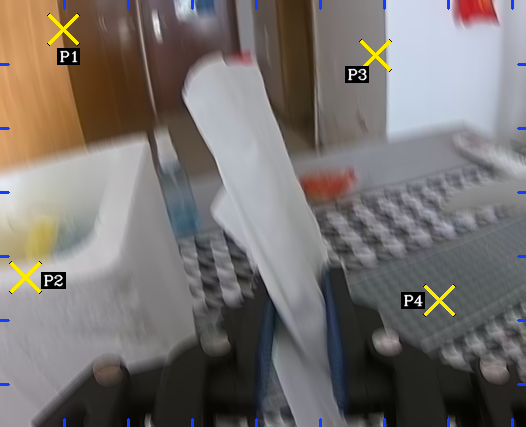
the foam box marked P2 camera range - 0.132 m
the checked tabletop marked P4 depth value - 0.289 m
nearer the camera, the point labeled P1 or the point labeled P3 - The point labeled P1
